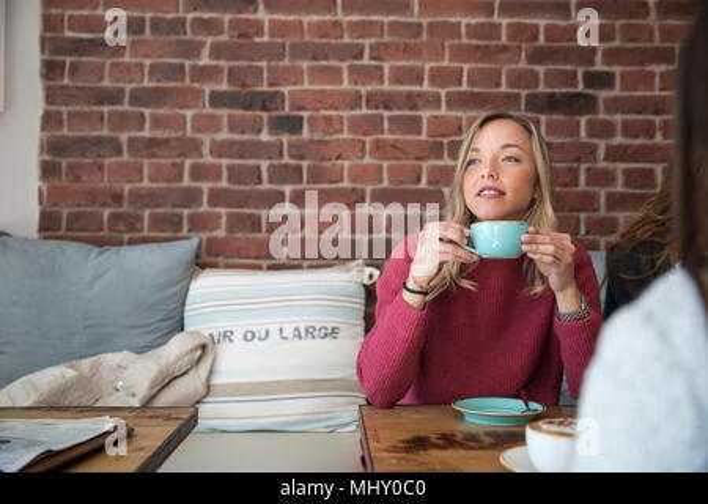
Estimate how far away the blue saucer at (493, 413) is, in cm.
91.8
